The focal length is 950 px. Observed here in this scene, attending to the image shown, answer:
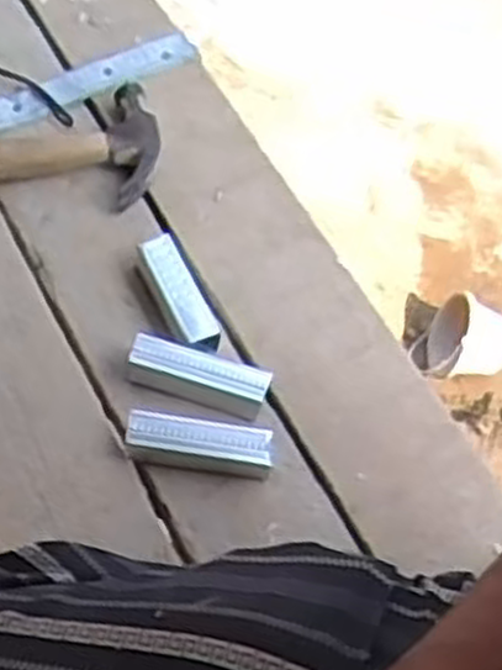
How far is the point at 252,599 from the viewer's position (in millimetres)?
530

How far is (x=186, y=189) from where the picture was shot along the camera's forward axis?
2.708ft

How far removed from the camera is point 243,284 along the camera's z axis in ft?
2.533

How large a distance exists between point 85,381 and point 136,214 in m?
0.157

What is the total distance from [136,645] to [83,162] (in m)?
0.459

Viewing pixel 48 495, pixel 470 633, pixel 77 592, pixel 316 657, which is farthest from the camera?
pixel 48 495

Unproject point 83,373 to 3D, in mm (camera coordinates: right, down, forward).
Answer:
(-134, 31, 748)

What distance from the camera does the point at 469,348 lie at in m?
2.675

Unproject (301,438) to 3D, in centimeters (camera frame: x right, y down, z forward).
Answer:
(3.8, 7.8, 71.7)

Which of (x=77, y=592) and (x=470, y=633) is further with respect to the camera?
(x=77, y=592)

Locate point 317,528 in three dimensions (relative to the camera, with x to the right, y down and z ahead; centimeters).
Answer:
(4.7, 13.9, 67.9)

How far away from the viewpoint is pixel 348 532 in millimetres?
675

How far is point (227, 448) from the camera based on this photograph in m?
0.682

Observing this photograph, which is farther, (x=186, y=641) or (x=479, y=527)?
(x=479, y=527)

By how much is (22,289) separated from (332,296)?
252 millimetres

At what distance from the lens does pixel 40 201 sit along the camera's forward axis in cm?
81.6

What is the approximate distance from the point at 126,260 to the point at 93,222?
0.053 m

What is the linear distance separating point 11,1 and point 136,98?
7.99 inches

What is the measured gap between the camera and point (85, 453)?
69.6 centimetres

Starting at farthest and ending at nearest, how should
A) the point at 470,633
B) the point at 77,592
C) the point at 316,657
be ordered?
1. the point at 77,592
2. the point at 316,657
3. the point at 470,633

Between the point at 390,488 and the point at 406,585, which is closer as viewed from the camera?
the point at 406,585

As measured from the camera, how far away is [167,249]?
0.764 meters

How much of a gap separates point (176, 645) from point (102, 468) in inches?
8.15
